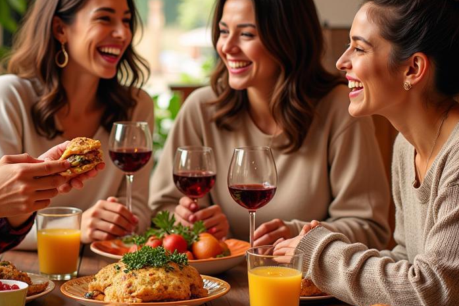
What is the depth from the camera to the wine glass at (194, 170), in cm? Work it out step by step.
Opposite edges: (196, 146), (196, 202)
True size parallel to the image plane ≈ 13.2 cm
Size in pixels = 202 − 146 = 56 px
Focal length ≈ 850 px
Depth = focal length × true size ÷ size in pixels = 850 × 13.2 ÷ 56 = 200.4 cm
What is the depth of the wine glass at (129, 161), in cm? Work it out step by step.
Opposite edges: (130, 121), (130, 211)
True size parallel to the image plane ≈ 22.3 cm
Size in pixels = 211 − 121 = 90 px
Depth = focal length × true size ÷ size in pixels = 850 × 22.3 ÷ 90 = 210.6 cm
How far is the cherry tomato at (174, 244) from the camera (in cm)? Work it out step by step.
Opposite edges: (162, 243), (187, 243)
True size parallel to the image plane ≈ 5.7 cm
Size in pixels = 187 − 162 = 25 px
Depth = focal length × true size ÷ size in pixels = 850 × 5.7 ÷ 25 = 193.8 cm
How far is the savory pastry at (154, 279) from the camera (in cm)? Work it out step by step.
Opposite edges: (88, 284), (205, 288)
True size parallel to the image plane ≈ 22.4 cm
Size in pixels = √((205 − 88)² + (288 − 284)²) = 117 px
Depth = focal length × true size ÷ size in pixels = 850 × 22.4 ÷ 117 = 162.7 cm
